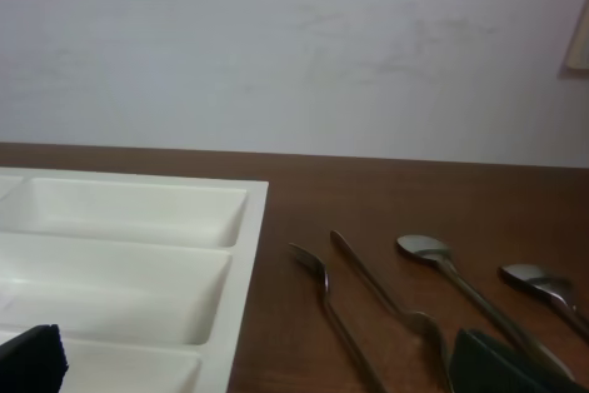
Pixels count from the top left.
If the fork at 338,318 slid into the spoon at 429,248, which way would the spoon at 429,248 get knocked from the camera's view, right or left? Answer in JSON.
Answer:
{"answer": "right"}
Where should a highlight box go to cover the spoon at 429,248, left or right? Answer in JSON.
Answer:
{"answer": "right"}
